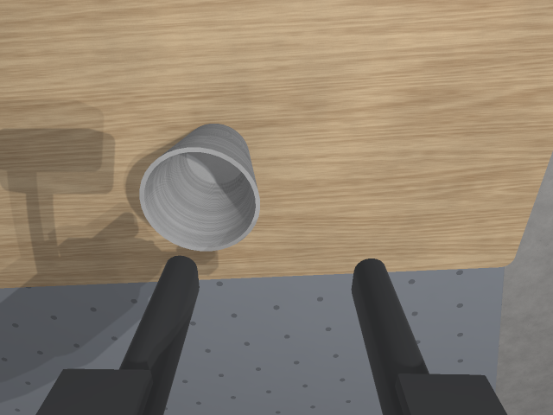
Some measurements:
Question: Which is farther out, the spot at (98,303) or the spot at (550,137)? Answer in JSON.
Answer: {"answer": "spot at (98,303)"}

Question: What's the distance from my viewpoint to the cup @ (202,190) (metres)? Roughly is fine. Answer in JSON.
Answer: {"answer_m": 0.31}

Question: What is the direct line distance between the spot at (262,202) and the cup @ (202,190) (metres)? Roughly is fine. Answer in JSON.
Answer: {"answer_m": 0.06}

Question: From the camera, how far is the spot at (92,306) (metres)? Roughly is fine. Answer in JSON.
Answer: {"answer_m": 0.40}

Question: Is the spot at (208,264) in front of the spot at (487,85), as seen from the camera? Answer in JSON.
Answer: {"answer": false}

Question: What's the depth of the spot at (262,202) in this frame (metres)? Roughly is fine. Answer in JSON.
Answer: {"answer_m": 0.33}

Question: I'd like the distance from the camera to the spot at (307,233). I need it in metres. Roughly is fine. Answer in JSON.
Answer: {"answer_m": 0.35}

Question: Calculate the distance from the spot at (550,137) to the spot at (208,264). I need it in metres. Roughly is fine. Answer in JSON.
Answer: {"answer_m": 0.32}

